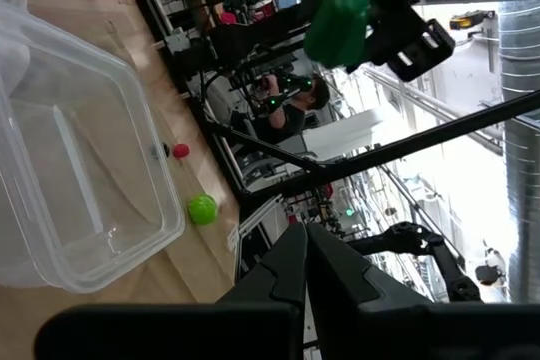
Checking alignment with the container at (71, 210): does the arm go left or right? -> left
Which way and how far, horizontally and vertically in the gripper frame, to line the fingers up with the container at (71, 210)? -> 189 millimetres to the left and 60 millimetres down
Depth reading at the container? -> roughly 274 millimetres
